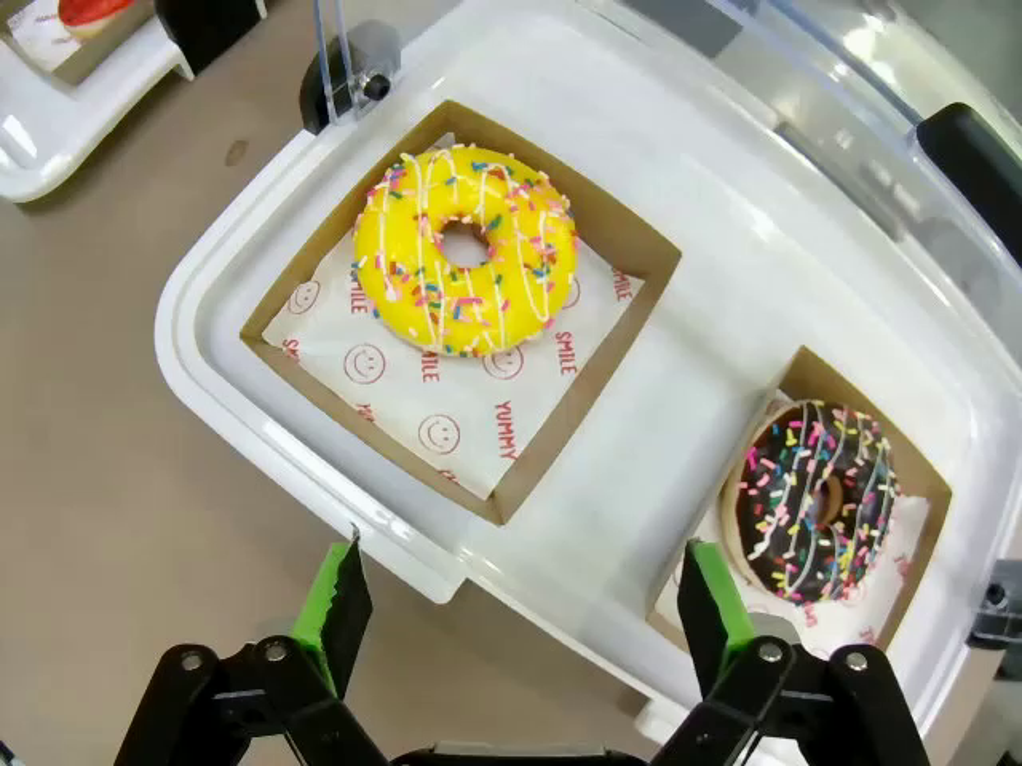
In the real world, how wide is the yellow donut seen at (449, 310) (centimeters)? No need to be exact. 9 cm
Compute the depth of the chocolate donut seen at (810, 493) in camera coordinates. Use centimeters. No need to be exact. 22 cm
